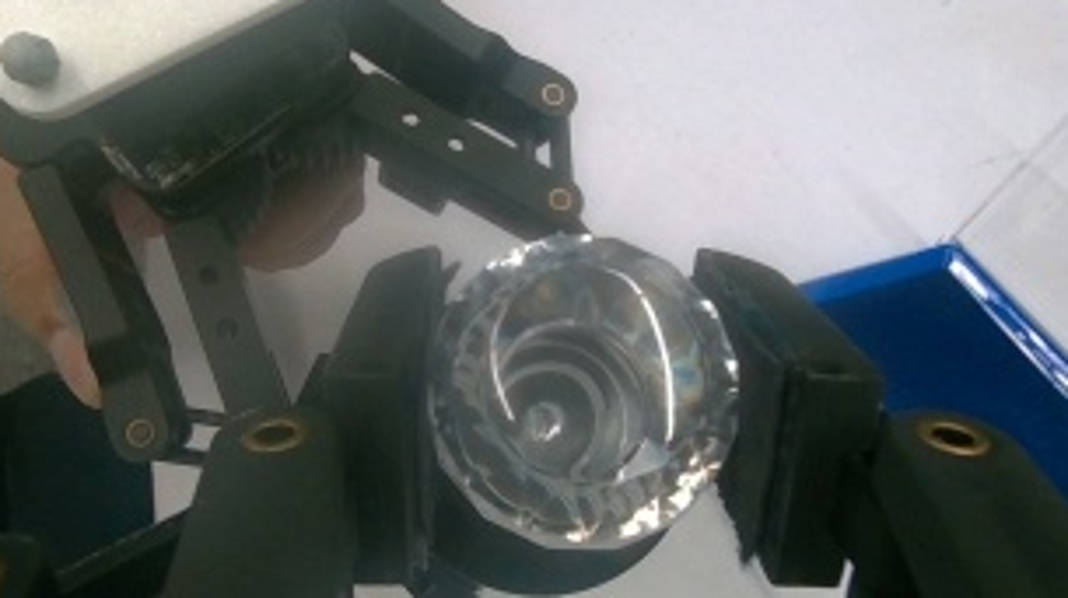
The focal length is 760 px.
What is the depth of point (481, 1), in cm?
41.3
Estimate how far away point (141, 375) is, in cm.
13.0
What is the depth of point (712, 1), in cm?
40.6
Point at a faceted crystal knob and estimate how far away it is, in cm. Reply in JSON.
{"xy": [583, 361], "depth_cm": 8.6}
